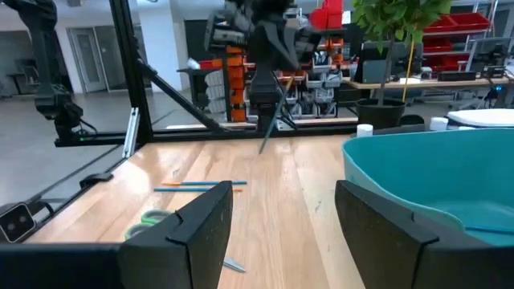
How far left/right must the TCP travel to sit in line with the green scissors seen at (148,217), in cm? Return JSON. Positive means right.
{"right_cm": -17.9}

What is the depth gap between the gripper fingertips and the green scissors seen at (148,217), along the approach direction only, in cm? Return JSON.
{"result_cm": 23.9}

